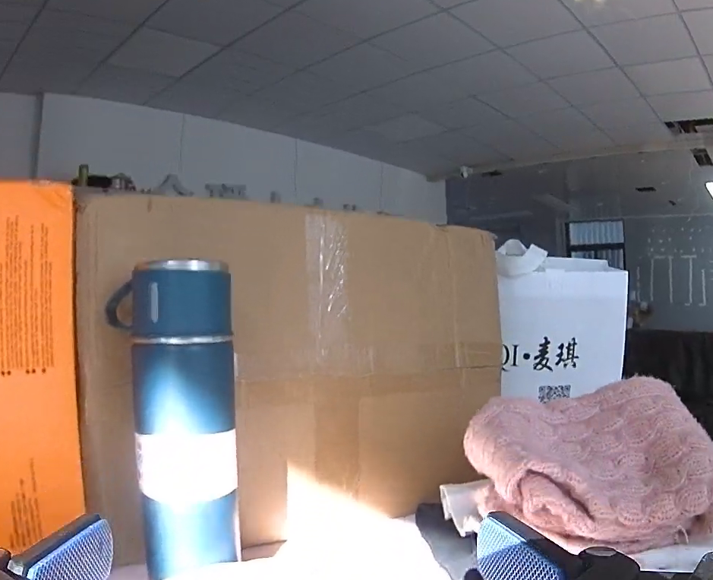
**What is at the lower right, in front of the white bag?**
It is a bundled pink knitted fabric item.

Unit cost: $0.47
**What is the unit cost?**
The unit cost is $0.47.

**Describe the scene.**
Several objects stand close to the camera in a room with a tiled ceiling, including a blue flask, a brown cardboard box, a white paper bag and a folded pink knit. Part of something orange with printed text is at the left edge. Bright sunlight falls across the flask and the front of the box.

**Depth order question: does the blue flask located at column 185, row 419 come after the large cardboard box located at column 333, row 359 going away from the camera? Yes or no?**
no

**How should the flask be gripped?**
Around its body, keeping it upright.

